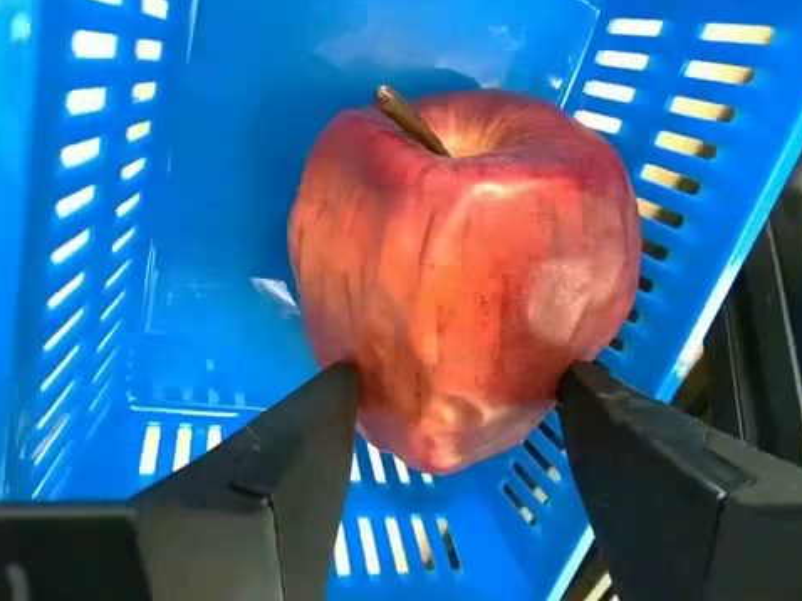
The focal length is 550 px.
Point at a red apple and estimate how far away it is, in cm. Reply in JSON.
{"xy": [463, 274], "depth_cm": 8.8}
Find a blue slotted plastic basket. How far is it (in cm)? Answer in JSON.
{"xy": [103, 266], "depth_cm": 12.9}
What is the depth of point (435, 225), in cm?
8.7
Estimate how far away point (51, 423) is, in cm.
11.7
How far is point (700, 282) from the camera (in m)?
0.132
